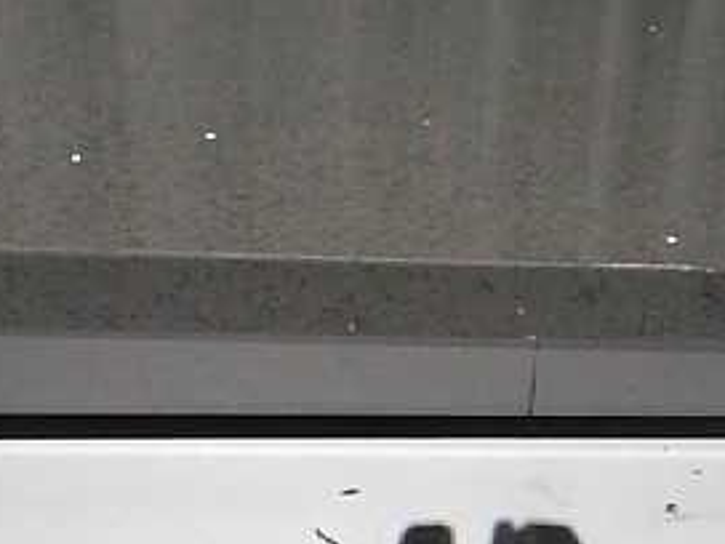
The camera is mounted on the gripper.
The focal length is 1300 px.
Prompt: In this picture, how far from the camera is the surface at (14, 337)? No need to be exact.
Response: Approx. 60 centimeters

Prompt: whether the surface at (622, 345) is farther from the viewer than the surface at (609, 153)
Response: No

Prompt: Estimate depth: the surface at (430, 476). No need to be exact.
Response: Approx. 60 centimeters

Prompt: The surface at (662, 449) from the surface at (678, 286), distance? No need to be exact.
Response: Approx. 9 centimeters

